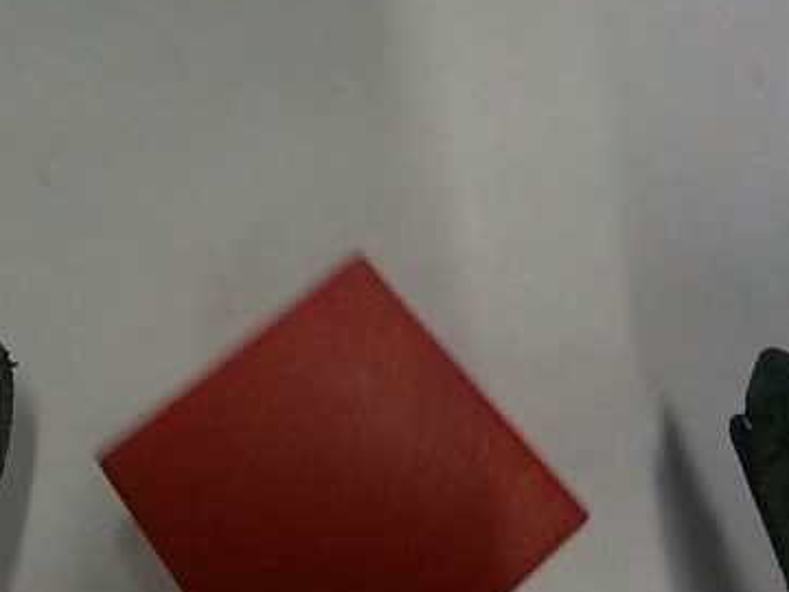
Right now, the magnetic block is 2 centimetres from the gripper tips.
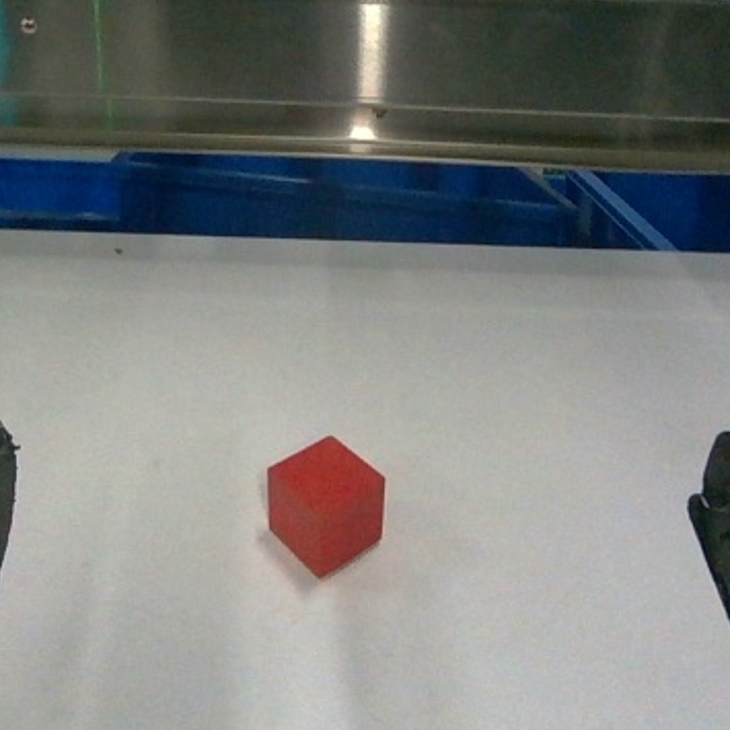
Right now, the magnetic block is 23 centimetres from the gripper tips.
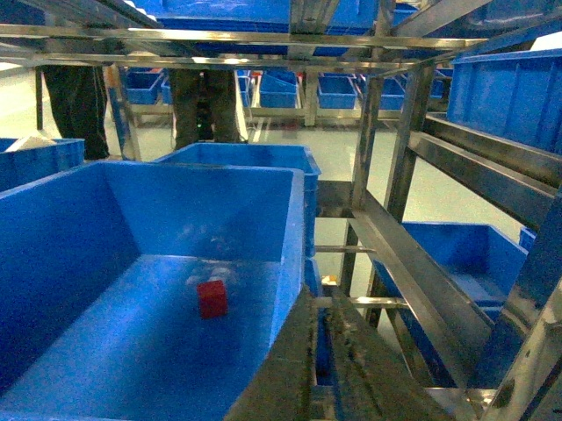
Right now, the bin is 21 centimetres from the gripper tips.
